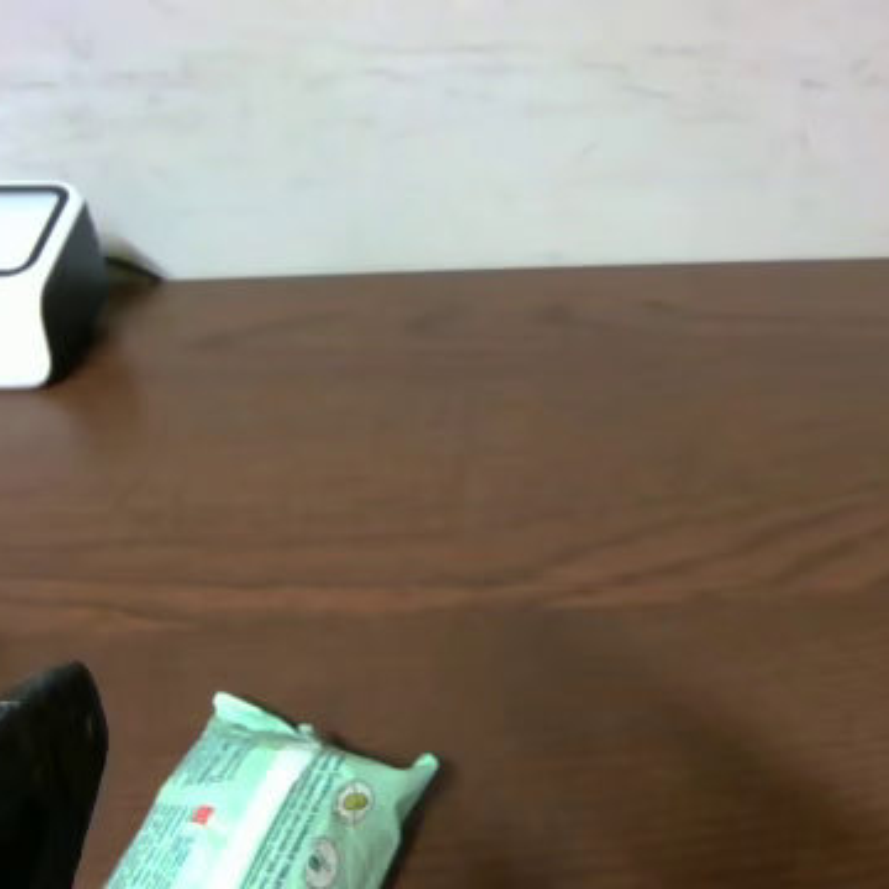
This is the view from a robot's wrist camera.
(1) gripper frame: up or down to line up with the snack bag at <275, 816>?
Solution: It's down.
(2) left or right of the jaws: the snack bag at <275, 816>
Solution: Left, judging by the image.
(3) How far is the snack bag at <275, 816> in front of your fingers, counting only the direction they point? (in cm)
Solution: Approximately 8.3 centimeters.
